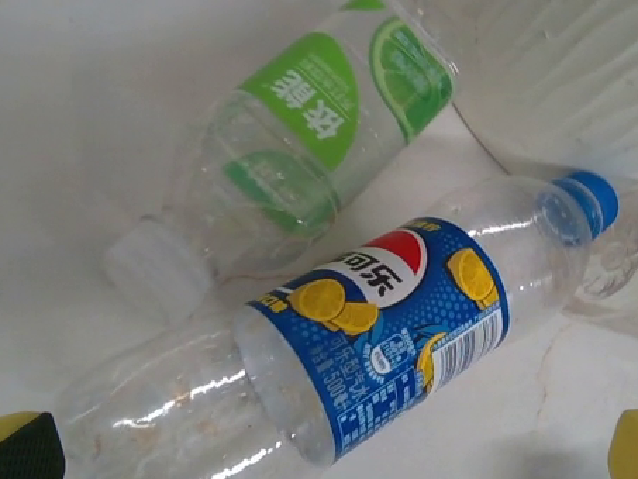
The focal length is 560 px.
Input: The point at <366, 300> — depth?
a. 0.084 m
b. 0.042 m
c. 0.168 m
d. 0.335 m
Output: c
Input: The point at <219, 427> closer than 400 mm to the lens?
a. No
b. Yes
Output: b
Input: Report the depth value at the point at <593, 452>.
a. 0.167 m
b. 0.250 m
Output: b
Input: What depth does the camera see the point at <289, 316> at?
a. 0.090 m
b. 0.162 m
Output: b
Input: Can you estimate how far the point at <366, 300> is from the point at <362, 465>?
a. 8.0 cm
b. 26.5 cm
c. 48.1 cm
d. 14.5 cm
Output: a
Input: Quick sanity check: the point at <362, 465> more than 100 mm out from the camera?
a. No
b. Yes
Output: b
